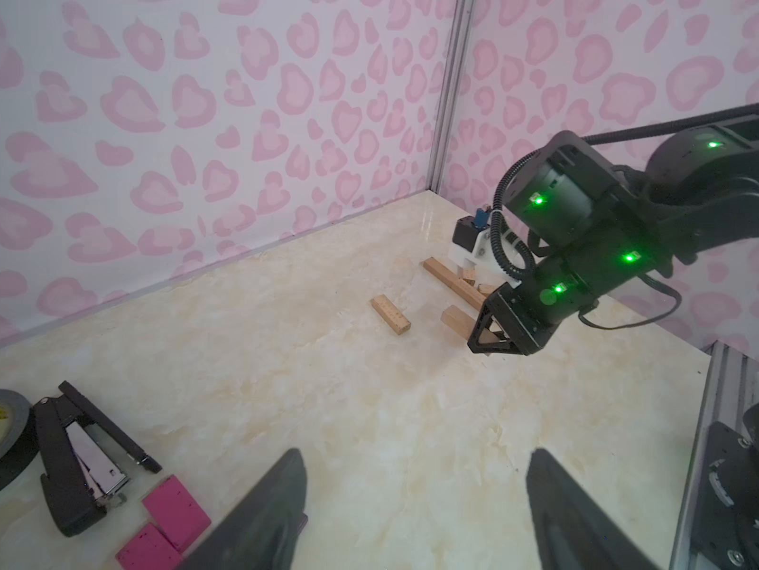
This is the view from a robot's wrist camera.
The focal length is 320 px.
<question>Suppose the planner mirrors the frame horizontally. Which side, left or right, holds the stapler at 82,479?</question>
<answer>Right</answer>
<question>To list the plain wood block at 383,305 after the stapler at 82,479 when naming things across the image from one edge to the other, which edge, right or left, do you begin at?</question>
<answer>Left</answer>
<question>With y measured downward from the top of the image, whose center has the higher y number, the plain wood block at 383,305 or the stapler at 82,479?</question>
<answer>The stapler</answer>
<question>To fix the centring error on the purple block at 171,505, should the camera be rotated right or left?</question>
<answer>Left</answer>
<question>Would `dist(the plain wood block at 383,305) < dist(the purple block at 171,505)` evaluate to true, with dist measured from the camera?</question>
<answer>No</answer>
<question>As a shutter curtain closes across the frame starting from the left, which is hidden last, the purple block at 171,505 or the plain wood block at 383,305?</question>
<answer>The plain wood block</answer>
